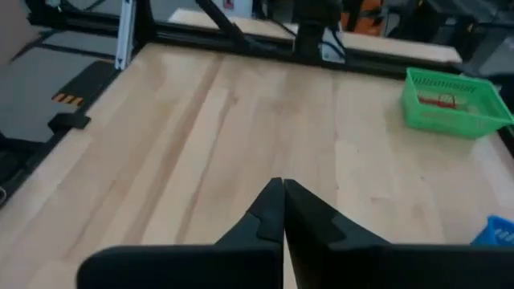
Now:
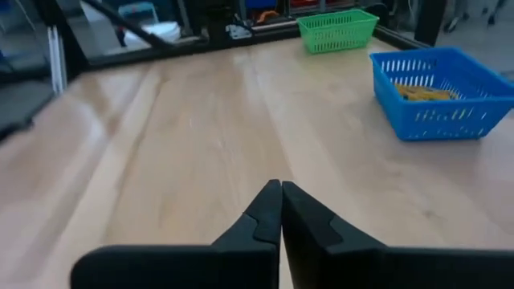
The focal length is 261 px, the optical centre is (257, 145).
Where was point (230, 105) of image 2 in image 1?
hidden
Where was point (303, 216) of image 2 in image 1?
on the gripper
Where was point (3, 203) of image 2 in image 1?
[48, 252]
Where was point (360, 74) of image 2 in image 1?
[457, 198]
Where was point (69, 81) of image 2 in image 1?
[133, 53]
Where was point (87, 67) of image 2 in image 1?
[155, 38]
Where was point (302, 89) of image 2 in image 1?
[383, 197]
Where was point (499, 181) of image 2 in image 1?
out of view
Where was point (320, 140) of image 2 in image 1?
out of view
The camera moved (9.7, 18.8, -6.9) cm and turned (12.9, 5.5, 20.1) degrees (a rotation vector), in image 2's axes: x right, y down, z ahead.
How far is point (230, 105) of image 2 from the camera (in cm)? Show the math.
In image 1: hidden, so can't triangulate
Depth ≈ 41.8 cm
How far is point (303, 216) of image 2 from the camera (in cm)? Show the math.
In image 1: it moves with the camera, so can't triangulate
Depth ≈ 7.4 cm
